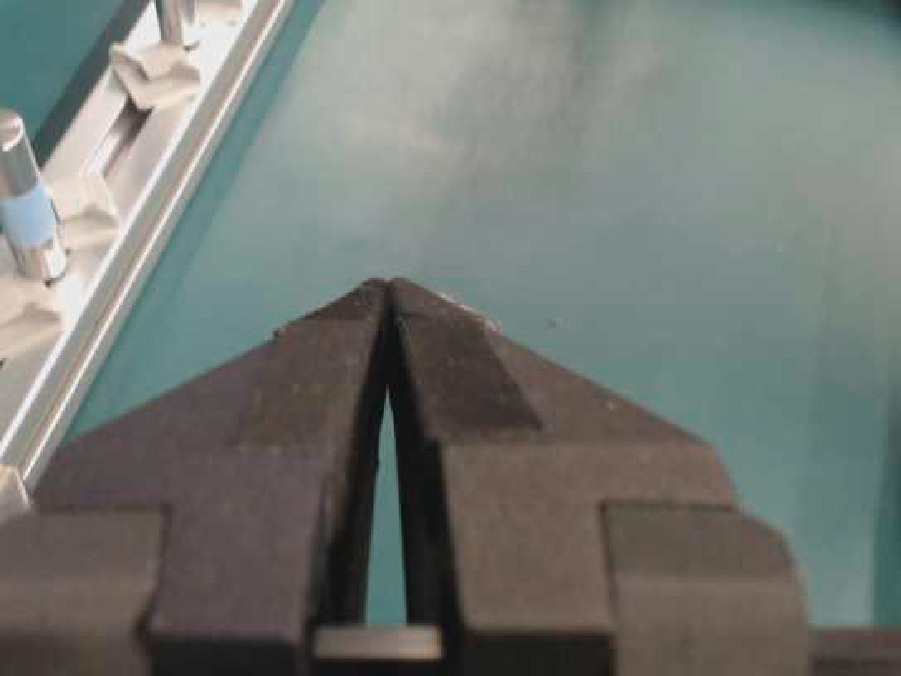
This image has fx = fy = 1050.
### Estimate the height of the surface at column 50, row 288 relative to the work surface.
2.7 cm

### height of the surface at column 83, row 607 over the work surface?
19.4 cm

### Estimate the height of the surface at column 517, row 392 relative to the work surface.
17.8 cm

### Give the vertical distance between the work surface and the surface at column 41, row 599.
19.3 cm

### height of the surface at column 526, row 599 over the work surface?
19.4 cm

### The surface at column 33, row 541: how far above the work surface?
19.1 cm

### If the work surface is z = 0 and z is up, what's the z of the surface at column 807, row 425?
0.0 cm

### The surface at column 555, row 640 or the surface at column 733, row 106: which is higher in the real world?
the surface at column 555, row 640

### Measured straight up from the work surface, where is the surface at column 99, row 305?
1.8 cm

